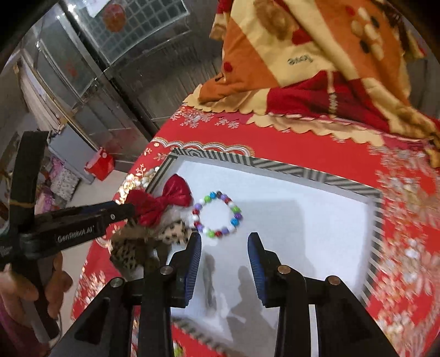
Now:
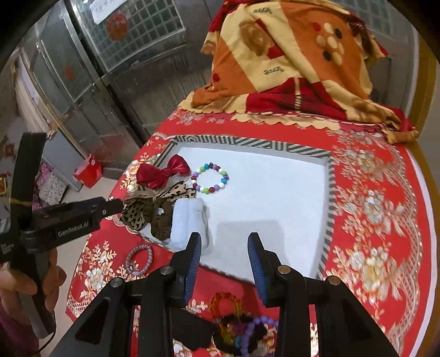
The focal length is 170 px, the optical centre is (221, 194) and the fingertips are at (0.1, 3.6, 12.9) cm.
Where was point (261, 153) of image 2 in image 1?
[288, 180]
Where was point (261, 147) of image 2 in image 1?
[288, 173]
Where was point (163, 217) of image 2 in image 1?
[158, 262]
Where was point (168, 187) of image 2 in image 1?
[163, 226]
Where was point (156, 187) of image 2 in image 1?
[146, 224]
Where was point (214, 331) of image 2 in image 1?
out of view
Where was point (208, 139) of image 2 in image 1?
[216, 156]
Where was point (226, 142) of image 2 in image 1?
[240, 162]
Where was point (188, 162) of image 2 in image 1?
[190, 185]
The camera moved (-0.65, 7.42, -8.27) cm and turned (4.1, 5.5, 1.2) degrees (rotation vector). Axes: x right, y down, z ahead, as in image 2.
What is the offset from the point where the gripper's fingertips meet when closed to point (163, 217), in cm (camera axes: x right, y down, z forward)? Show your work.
Same point in image 1: (158, 262)
Lens distortion: too large to triangulate
Depth ≈ 26.6 cm
Right of the camera ≈ -9.5 cm
Down from the camera ≈ 3.7 cm
From the fingertips = (right, down, depth) - fingertips = (-9.5, 3.7, 26.6) - (0.1, 3.6, 12.9) = (-9.6, 0.1, 13.7) cm
Would closing now pinch that exact spot? no
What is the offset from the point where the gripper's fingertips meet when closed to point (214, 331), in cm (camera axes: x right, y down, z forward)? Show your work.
Same point in image 1: out of view, so can't triangulate
Depth ≈ 16.3 cm
Right of the camera ≈ -0.9 cm
Down from the camera ≈ 17.4 cm
From the fingertips = (right, down, depth) - fingertips = (-0.9, 17.4, 16.3) - (0.1, 3.6, 12.9) = (-1.0, 13.8, 3.4) cm
Would closing now pinch that exact spot? no
